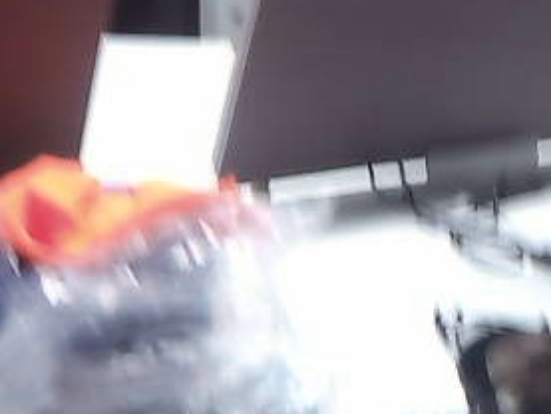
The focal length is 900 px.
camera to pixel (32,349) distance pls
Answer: 528 mm
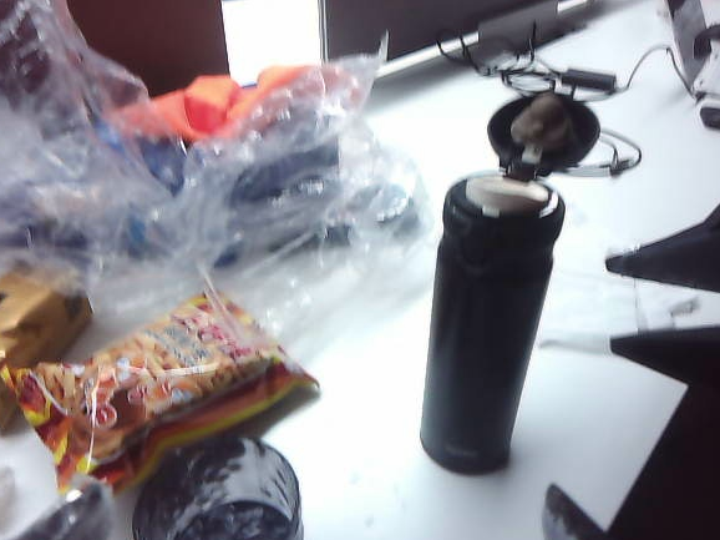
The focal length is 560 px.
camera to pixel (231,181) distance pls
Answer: 494 mm
